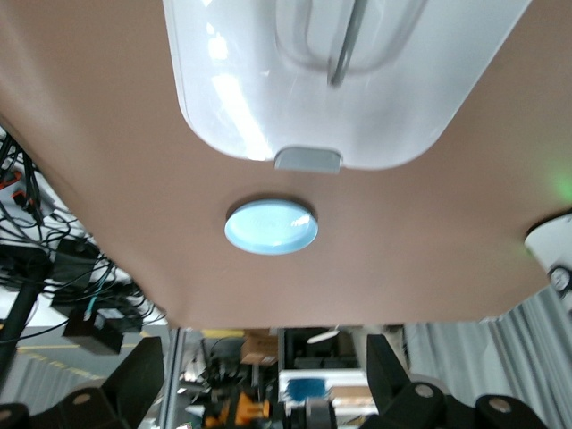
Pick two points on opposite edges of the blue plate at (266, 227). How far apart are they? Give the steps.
Actual size ≈ 18.3 cm
Edge pixels: (225, 227), (317, 227)
Size in pixels = 317 - 225 = 92 px
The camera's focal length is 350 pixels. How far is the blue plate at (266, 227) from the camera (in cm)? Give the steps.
Distance = focal length × actual size / size in pixels = 350 × 18.3 / 92 = 69.6 cm
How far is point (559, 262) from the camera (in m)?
0.676
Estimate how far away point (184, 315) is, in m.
1.169
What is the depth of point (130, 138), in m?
0.509
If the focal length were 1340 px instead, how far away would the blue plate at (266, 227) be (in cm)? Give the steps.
Distance = focal length × actual size / size in pixels = 1340 × 18.3 / 92 = 266.5 cm
